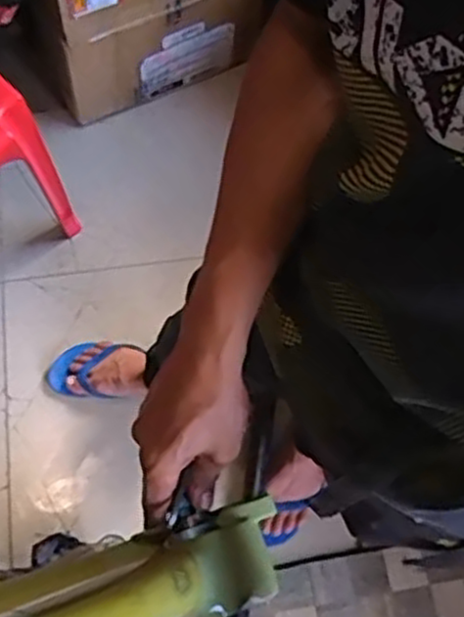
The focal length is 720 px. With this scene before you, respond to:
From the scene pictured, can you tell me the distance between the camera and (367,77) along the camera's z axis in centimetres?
32.3

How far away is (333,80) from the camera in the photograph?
45.6 cm

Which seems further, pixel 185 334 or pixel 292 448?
pixel 292 448

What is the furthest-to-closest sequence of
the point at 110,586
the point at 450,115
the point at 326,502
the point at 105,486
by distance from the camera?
the point at 105,486 → the point at 326,502 → the point at 110,586 → the point at 450,115

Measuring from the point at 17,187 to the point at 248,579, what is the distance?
114.1 cm

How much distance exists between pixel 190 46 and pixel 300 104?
110.9 centimetres

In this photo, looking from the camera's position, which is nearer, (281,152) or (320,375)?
(281,152)

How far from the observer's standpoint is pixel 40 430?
1.332 m

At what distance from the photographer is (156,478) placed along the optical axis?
20.09 inches

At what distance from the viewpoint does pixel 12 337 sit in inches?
55.07

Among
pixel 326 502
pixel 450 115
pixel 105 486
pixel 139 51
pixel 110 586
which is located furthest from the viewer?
pixel 139 51

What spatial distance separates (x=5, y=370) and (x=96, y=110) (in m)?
0.581

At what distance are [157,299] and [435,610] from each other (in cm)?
71.8

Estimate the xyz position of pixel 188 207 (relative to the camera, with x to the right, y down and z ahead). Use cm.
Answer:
(-9.1, -21.1, 147.8)

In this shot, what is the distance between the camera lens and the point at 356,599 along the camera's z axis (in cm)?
126.8

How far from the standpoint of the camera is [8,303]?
56.09 inches

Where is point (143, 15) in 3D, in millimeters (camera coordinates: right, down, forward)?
(-172, -570, 1336)

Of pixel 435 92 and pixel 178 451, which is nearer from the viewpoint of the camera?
pixel 435 92

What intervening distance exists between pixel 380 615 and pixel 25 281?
34.93 inches

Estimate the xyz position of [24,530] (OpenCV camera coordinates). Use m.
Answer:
(-0.357, 0.379, 1.269)

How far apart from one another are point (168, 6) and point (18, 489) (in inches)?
37.36

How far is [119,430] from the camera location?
1.325 meters

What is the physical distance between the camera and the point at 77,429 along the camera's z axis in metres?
1.332
